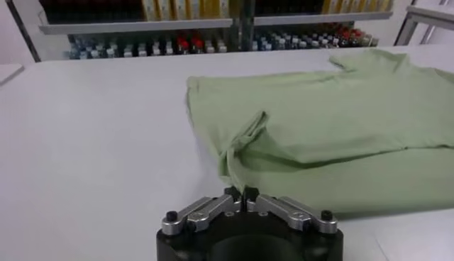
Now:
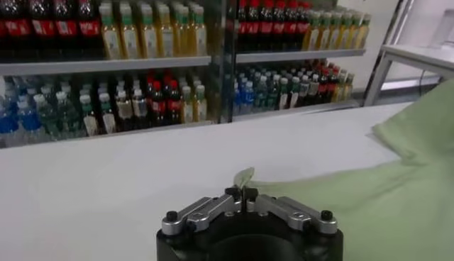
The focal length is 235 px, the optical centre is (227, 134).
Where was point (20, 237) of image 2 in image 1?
[93, 92]
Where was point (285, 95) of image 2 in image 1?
hidden
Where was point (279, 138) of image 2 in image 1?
[257, 62]
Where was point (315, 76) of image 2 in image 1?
[335, 40]
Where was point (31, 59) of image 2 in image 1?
[89, 21]
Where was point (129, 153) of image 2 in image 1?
[152, 65]
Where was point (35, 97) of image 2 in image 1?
[92, 52]
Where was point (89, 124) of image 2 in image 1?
hidden
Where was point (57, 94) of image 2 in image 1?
[107, 50]
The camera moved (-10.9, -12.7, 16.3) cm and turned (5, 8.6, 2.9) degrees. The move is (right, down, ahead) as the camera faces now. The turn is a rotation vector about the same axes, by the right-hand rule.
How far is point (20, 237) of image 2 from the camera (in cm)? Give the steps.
Same point in image 1: (93, 92)
Lens distortion: small
Without the rotation = (93, 92) rotated by (-5, -8.6, -2.9) degrees = (42, 118)
Disparity in y = 118 - 237 = -119 px
Pixels from centre = 118 - 134 = -16 px
Depth = (focal length × move down - pixels from centre × move ahead) / disparity = (235 × (-12.7) - (-16) × 16.3) / (-119) = (-2984.5 - (-260.8)) / (-119) = -2723.7 / (-119) = 22.9 cm
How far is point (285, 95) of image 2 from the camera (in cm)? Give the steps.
Same point in image 1: hidden, so can't triangulate
Depth ≈ 132.5 cm
